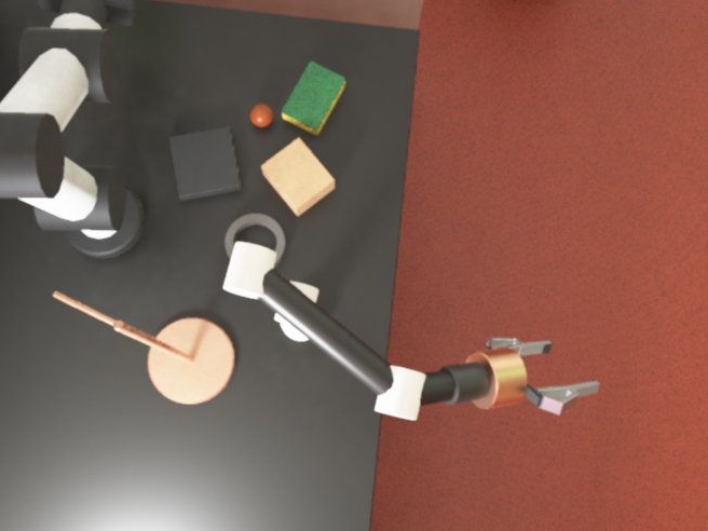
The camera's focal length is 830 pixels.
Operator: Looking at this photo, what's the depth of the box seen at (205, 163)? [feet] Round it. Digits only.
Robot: 5
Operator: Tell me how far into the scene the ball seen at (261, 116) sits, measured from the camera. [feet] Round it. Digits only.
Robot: 5
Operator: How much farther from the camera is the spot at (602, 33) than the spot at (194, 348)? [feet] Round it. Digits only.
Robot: 3
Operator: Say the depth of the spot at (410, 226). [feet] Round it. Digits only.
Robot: 7
